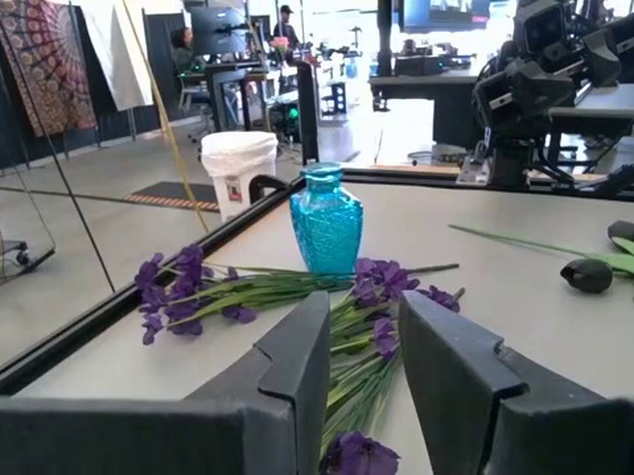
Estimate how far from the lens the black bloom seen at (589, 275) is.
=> 42.5 centimeters.
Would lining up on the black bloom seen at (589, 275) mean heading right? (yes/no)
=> Yes.
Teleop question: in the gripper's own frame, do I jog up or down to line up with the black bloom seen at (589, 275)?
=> Down.
